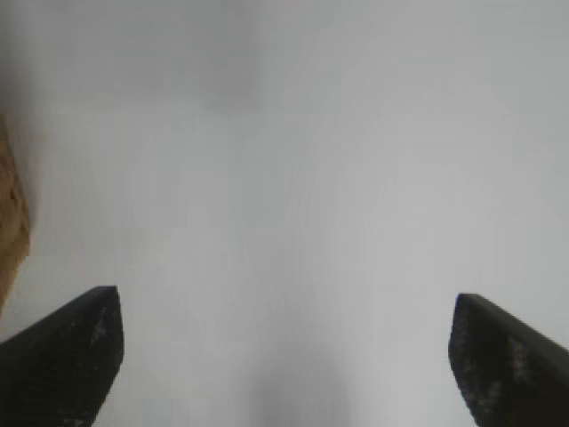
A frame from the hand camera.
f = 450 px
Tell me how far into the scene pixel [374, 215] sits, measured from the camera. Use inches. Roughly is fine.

About 12 in from the camera.

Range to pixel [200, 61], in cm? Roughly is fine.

Somewhere near 27 cm.

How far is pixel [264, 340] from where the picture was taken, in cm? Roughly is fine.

33 cm from the camera.

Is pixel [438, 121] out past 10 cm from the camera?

Yes.

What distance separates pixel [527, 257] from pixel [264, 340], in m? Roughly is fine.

approx 0.20 m

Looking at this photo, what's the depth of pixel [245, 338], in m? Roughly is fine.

Around 0.33 m.

